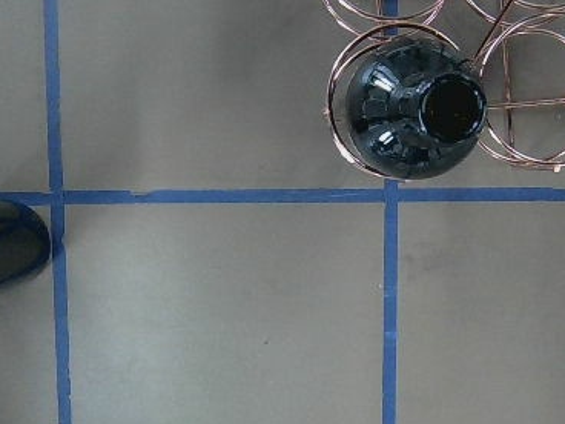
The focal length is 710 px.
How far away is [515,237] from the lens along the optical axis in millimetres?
508

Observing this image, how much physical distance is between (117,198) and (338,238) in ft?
0.538

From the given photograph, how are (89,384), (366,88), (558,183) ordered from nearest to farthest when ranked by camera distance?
(366,88), (558,183), (89,384)

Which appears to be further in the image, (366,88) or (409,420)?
(409,420)

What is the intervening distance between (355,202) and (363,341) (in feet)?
0.343

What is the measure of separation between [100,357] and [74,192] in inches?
4.87

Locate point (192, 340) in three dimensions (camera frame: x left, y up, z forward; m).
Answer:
(0.067, -0.096, 0.533)

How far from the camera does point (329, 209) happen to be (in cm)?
51.8

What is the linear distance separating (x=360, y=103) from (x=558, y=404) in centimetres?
30.7

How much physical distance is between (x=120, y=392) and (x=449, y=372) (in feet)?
0.811

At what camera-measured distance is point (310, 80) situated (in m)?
0.514

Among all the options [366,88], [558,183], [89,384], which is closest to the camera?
[366,88]

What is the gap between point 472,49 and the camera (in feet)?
1.654

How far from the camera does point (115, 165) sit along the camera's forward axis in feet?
1.736

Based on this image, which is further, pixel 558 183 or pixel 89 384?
pixel 89 384

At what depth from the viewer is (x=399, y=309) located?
0.519 meters

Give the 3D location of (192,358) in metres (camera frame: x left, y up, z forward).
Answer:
(0.067, -0.110, 0.534)

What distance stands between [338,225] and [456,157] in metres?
0.180

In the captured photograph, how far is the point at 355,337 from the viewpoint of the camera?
523 millimetres

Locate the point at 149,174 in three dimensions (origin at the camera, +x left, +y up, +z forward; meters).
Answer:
(0.096, 0.027, 0.528)

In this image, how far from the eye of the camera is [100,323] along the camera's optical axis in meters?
0.538

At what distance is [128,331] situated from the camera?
53.7 cm
